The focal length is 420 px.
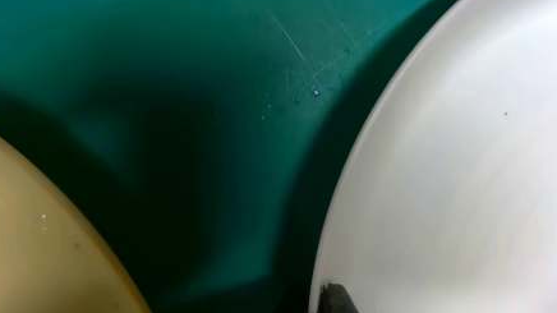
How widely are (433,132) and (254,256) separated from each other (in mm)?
53

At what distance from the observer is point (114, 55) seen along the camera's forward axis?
94 millimetres

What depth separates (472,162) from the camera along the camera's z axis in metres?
0.101

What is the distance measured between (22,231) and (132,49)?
4.5 cm

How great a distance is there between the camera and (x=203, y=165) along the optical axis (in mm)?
98

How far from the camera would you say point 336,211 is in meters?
0.097

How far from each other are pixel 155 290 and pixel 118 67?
2.04 inches

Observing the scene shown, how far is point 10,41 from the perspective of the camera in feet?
0.300

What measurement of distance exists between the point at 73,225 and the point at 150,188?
1.7cm

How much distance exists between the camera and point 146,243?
98 mm

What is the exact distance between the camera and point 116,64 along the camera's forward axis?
0.094 metres

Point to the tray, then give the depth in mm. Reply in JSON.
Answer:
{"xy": [96, 31], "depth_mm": 93}

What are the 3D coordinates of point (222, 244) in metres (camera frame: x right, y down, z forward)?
(-0.013, 0.021, 0.100)

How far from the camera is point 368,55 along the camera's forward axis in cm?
10.0

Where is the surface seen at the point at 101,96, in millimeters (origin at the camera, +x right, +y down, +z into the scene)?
(-38, -13, 94)

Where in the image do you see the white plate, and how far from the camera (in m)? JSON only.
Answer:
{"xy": [543, 183], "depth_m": 0.104}
